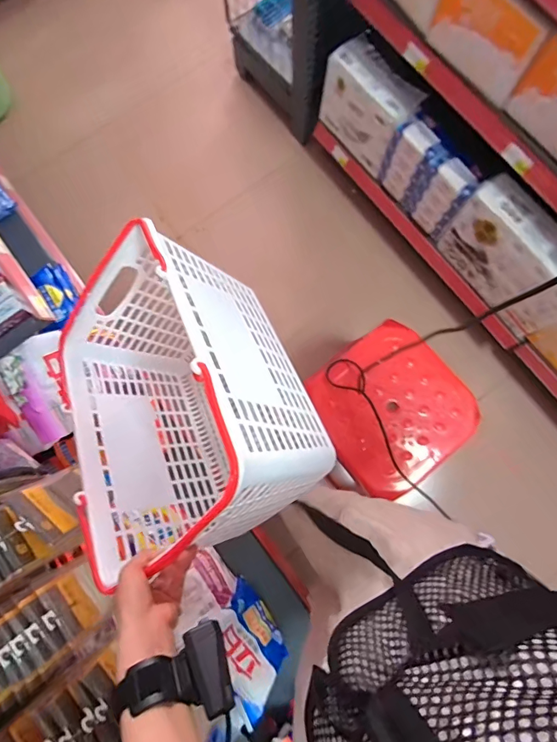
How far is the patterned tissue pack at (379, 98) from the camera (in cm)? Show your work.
Opposite edges: (331, 53), (407, 124)
True size ≈ 29.1 cm
Size in pixels = √((407 - 331)² + (124 - 53)²) = 104 px
Focal length ≈ 420 px
Distance from the camera = focal length × true size / size in pixels = 420 × 29.1 / 104 = 117.5 cm
